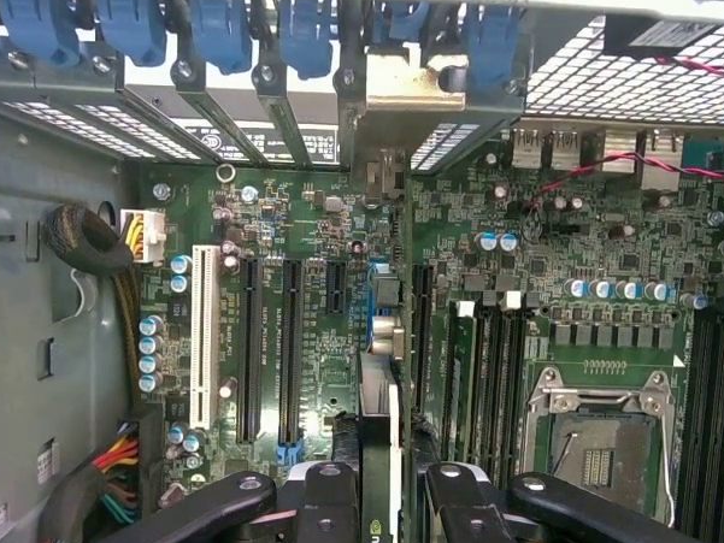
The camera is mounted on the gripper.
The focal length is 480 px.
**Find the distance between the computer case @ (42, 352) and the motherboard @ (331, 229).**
12.8 cm

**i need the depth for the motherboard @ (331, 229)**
22.9 cm

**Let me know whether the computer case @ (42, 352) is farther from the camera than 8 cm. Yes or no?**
yes

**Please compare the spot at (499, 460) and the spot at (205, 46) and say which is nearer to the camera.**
the spot at (205, 46)

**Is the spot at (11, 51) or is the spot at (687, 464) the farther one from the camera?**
the spot at (687, 464)

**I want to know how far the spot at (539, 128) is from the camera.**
20.5 cm

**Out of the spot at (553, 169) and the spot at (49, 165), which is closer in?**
the spot at (49, 165)

